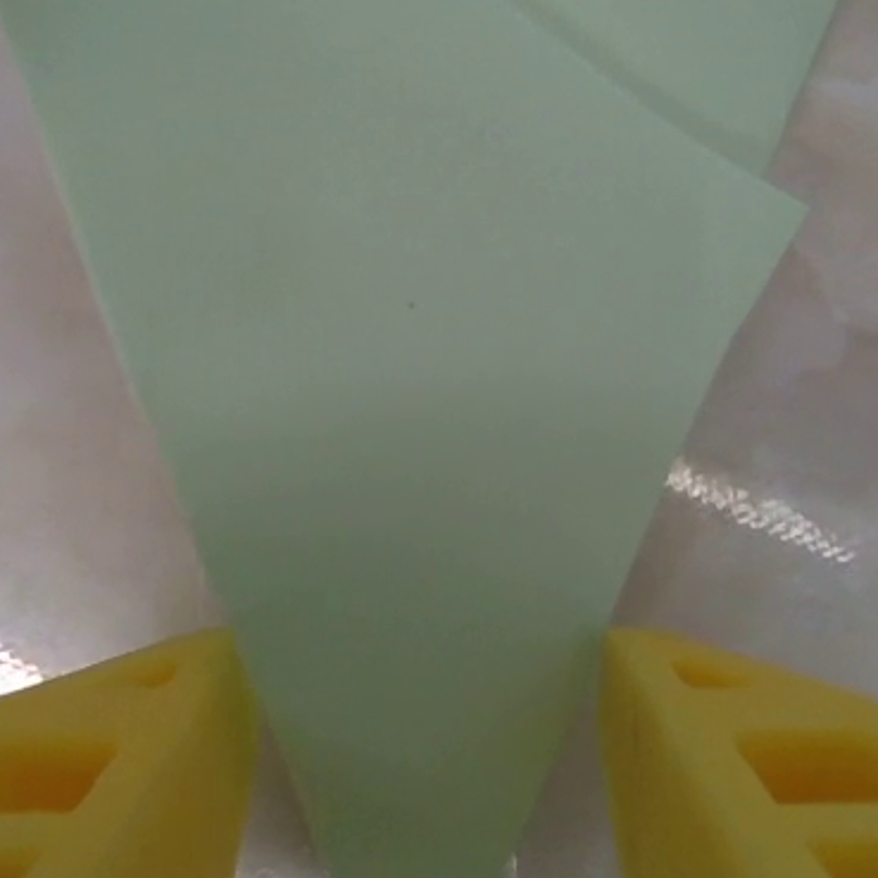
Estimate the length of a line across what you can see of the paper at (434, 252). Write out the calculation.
True size ≈ 7.1 cm
Endpoints: (132, 372), (701, 147)
Apparent size = √((701 - 132)² + (372 - 147)²) = 612 px
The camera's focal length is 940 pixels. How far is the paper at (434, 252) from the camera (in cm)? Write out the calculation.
Distance = focal length × true size / apparent size = 940 × 7.1 / 612 = 10.9 cm
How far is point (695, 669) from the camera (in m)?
0.080
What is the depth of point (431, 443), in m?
0.108
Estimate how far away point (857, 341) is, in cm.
11.0
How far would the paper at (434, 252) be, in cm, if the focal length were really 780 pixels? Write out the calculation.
Distance = focal length × true size / apparent size = 780 × 7.1 / 612 = 9.0 cm
